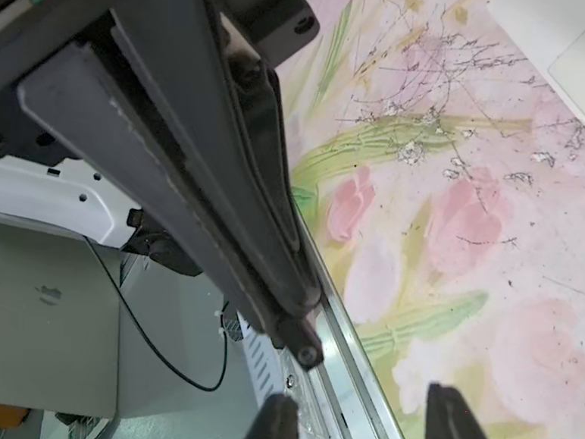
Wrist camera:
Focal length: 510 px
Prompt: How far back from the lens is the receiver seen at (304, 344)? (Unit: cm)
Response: 12.9 cm

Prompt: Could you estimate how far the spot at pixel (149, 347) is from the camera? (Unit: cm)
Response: 74.0 cm

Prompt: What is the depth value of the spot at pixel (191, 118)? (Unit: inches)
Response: 4.7 in

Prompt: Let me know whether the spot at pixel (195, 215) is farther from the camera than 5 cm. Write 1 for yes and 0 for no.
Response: 1

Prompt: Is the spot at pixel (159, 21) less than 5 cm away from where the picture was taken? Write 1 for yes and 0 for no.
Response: 0

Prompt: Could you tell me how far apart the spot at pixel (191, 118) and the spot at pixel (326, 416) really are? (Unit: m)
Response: 0.346 m

